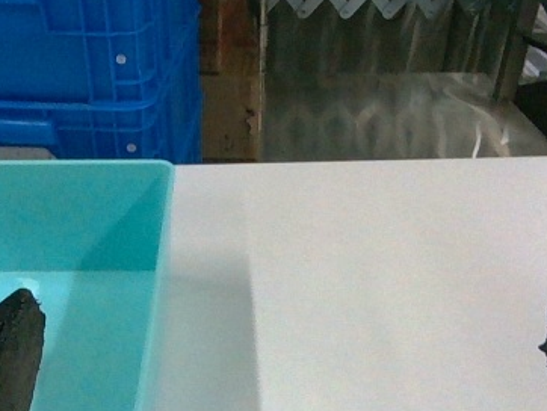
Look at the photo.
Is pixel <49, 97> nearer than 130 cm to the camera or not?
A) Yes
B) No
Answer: A)
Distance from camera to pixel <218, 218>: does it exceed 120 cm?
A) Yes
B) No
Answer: B)
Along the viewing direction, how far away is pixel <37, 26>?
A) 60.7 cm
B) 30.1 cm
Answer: A)
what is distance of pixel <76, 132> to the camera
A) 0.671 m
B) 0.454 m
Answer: A)
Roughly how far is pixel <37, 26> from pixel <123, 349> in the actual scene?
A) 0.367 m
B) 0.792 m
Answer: A)
